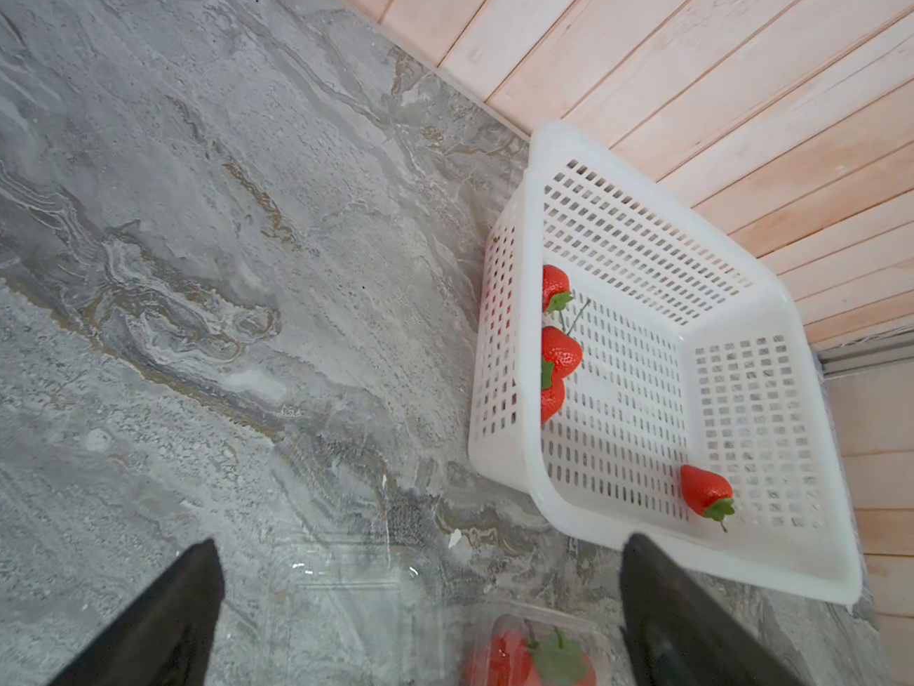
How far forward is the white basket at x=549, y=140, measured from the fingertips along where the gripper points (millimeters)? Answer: Around 270 mm.
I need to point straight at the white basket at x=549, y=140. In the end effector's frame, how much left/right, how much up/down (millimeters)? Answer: Right by 90 mm, then up by 27 mm.
